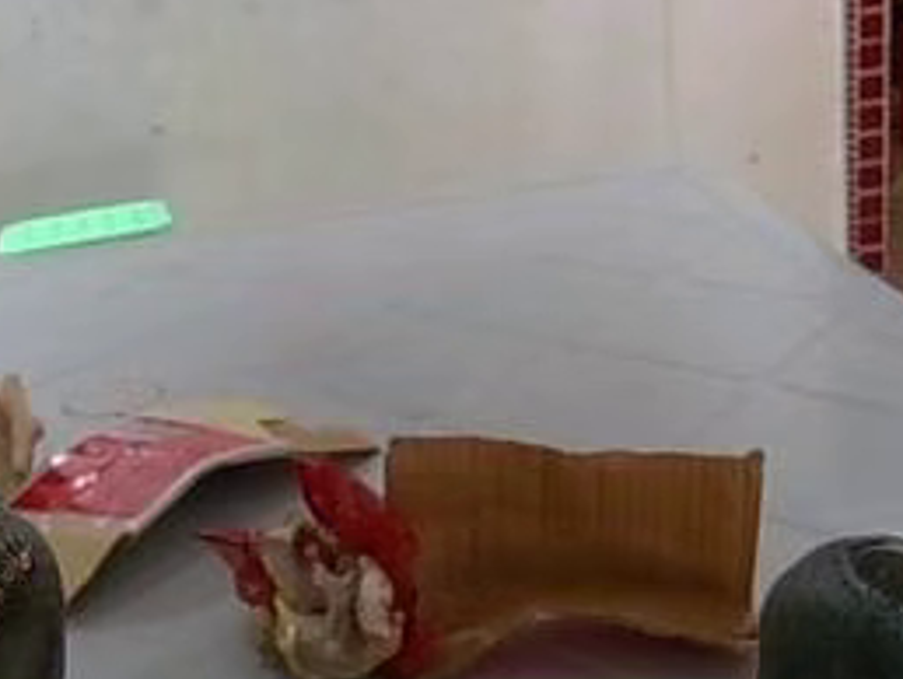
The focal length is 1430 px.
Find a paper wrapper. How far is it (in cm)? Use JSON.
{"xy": [533, 533], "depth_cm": 42.6}
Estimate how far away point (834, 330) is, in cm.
62.7
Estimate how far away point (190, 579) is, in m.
0.471
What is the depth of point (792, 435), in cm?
51.3
